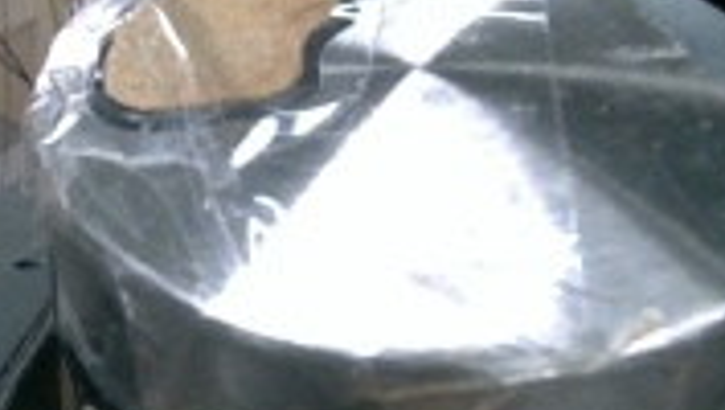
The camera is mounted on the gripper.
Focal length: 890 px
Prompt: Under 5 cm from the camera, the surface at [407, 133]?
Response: No

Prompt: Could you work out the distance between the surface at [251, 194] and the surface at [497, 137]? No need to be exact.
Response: 2 cm

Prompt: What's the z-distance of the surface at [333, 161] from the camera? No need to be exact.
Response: 6 cm

